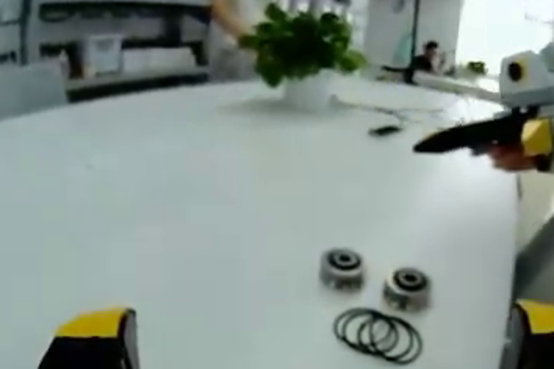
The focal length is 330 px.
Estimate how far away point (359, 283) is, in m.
0.28
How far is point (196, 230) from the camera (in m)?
0.34
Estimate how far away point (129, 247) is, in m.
0.28
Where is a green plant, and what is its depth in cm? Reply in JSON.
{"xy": [299, 46], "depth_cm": 85.7}
